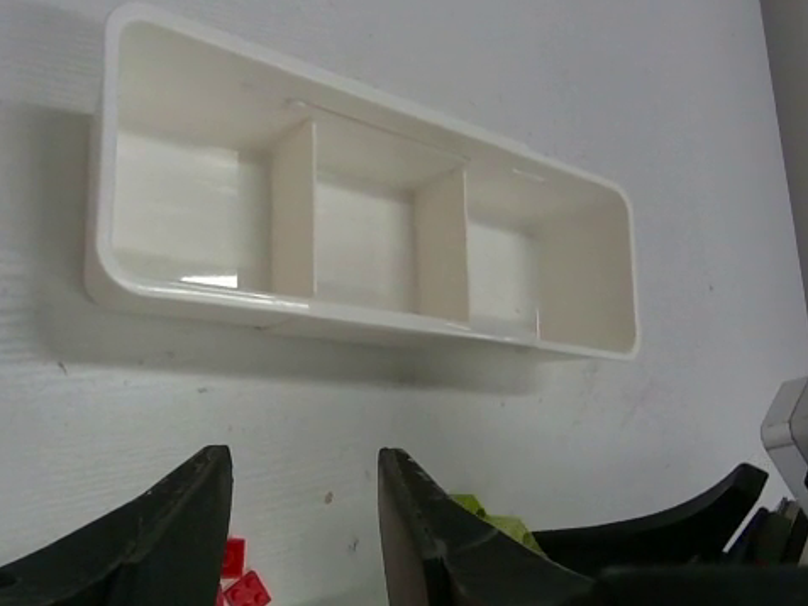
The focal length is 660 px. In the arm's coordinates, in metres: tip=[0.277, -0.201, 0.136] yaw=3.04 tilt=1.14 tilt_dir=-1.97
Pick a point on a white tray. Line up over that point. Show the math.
White tray: pixel (280, 197)
Where the gripper would land: (140, 477)
Error right in the picture ≈ 0.051 m
Error up in the picture ≈ 0.123 m
Picture right, in the arm's axes = (cos(yaw), sin(yaw)) = (cos(3.04), sin(3.04)) = (-0.995, 0.101)
Picture up, in the arm's axes = (-sin(yaw), cos(yaw)) = (-0.101, -0.995)
Move = error right × picture right + error up × picture up = 0.051 × (-0.995, 0.101) + 0.123 × (-0.101, -0.995) = (-0.063, -0.117) m
Target = tip + move = (0.277, -0.201) + (-0.063, -0.117) = (0.214, -0.318) m
Distance to move = √((-0.063)² + (-0.117)²) = 0.133 m
Lined up to begin with (within 0.02 m)? 0.133 ≥ 0.02, so no
